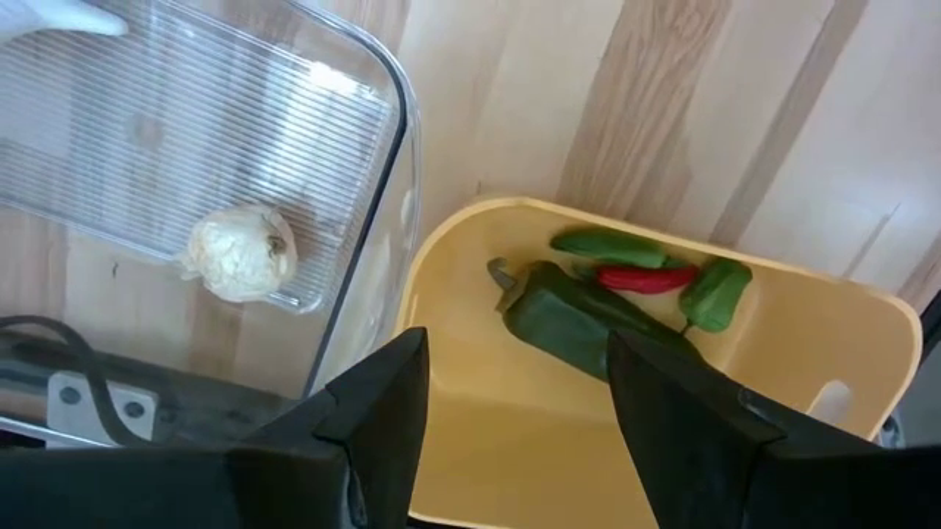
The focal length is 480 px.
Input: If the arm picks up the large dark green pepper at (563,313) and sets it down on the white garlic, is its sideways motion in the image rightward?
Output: No.
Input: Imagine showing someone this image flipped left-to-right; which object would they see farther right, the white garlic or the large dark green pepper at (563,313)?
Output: The white garlic.
